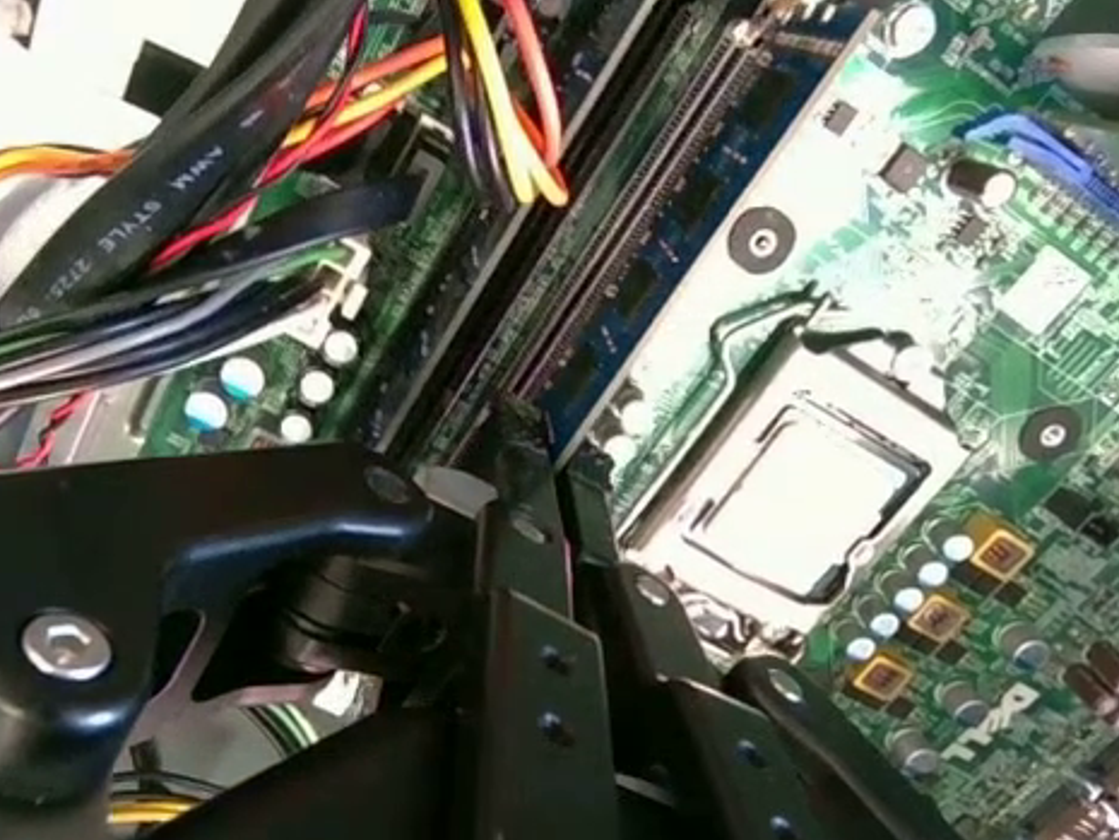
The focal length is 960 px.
Q: 4 inches wide hole, the processor socket pass or not
(yes/no)
A: yes
Q: Please report the distance between the lens and the processor socket. I need it in inches. Tell me briefly.
A: Somewhere near 7.3 inches.
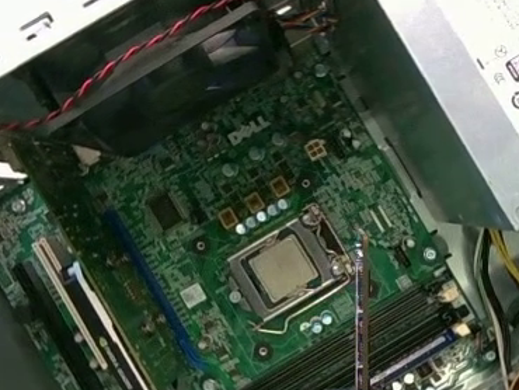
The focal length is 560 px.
Q: Please report the distance between the lens and the green board. I need it in inches. Tell me briefly.
A: Somewhere near 13.5 inches.
